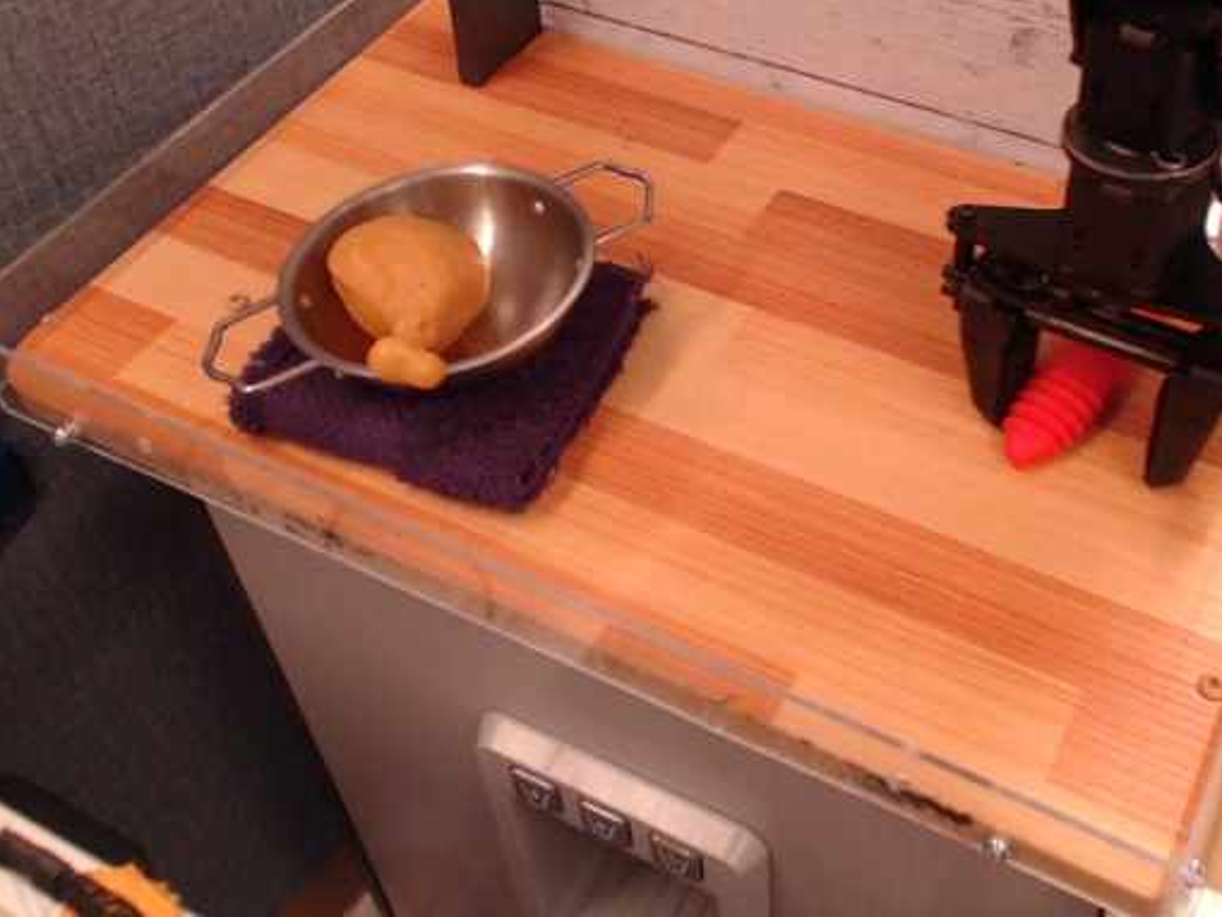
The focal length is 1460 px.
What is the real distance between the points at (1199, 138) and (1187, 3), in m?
0.035
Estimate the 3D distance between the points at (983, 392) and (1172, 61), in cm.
13.4
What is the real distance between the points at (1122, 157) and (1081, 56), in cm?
2.9
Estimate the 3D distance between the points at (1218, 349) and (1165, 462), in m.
0.042
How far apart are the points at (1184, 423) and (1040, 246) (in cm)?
6.4
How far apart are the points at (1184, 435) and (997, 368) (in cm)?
5.8
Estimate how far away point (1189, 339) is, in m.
0.413
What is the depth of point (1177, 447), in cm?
41.9
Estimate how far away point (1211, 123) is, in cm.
37.8
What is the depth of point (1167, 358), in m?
0.413
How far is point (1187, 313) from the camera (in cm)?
39.5
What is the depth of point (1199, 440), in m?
0.413
